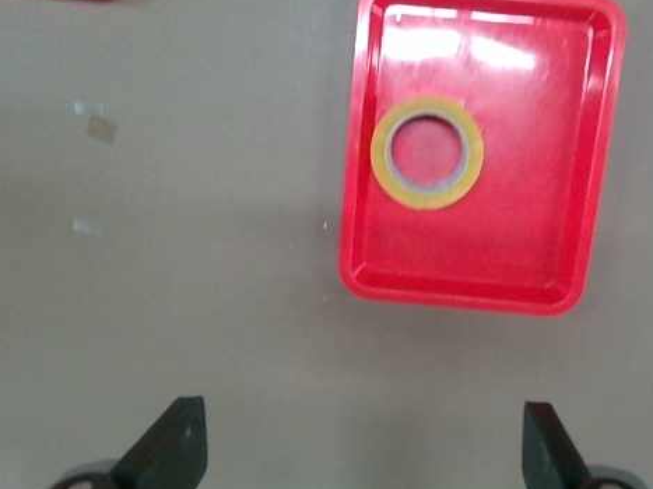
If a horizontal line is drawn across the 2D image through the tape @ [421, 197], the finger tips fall below it.
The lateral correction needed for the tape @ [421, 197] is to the right.
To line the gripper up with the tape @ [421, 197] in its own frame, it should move 31 mm right and 35 mm up.
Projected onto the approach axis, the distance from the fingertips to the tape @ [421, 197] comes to 381 mm.
